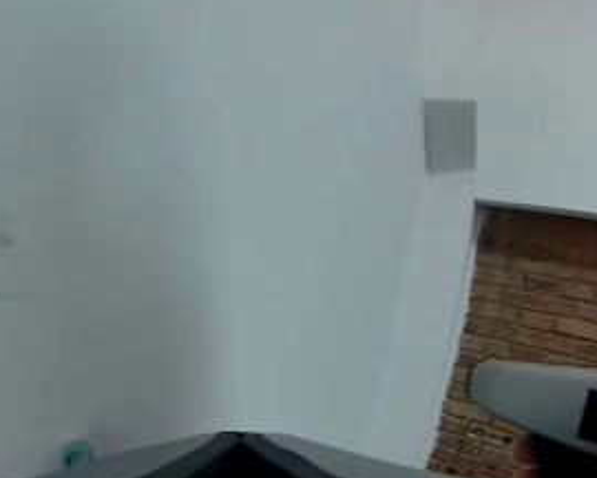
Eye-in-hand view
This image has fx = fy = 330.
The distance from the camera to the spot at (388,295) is 79.4 centimetres.
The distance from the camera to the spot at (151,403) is 22.6 centimetres.
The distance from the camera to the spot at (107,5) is 16.4 centimetres.
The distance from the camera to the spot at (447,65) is 85.5 centimetres.
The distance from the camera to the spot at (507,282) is 99.1 centimetres.
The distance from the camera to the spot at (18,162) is 13.6 centimetres.
